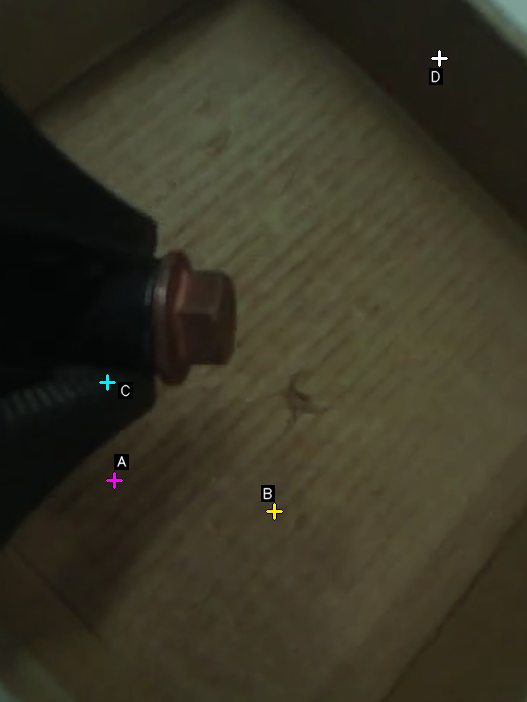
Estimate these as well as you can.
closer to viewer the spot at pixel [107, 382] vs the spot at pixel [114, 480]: the spot at pixel [107, 382]
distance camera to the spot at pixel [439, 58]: 172 millimetres
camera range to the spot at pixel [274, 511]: 166 millimetres
